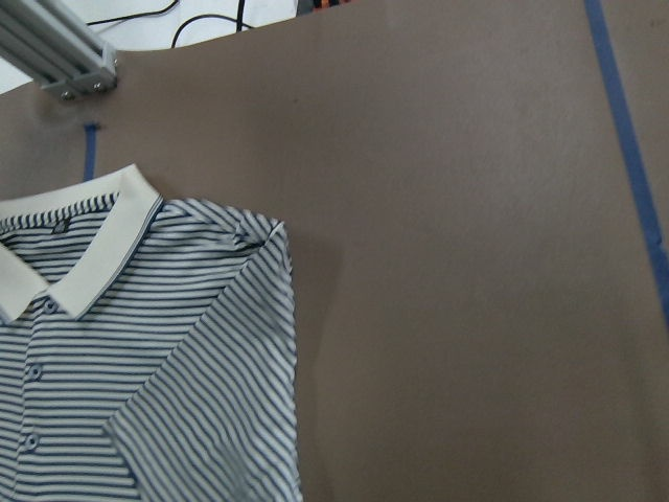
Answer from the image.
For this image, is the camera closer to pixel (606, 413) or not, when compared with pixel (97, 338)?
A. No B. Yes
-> B.
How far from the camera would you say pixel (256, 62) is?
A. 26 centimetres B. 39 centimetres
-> B.
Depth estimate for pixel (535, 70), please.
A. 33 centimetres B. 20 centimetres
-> A.
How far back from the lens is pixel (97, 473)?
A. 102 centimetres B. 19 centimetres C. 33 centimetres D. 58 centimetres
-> C.
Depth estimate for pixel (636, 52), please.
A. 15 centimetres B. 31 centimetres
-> B.
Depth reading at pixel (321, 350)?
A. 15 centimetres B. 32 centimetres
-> B.
